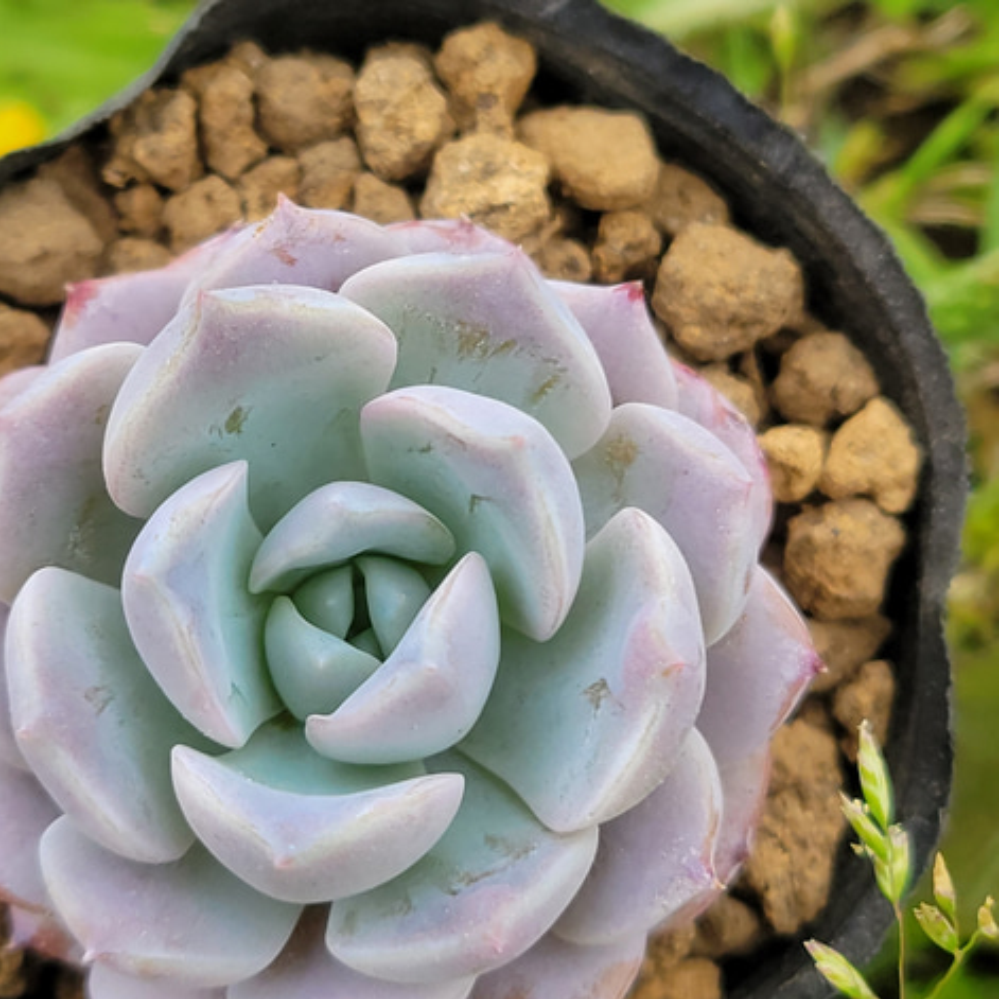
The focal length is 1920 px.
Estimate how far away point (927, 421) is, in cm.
15.3
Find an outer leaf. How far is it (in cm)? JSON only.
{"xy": [601, 684], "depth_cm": 12.2}
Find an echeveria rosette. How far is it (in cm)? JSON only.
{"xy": [353, 650], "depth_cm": 12.5}
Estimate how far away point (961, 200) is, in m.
0.210
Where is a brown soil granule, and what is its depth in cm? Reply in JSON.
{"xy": [798, 828], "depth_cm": 15.2}
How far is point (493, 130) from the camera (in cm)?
15.8
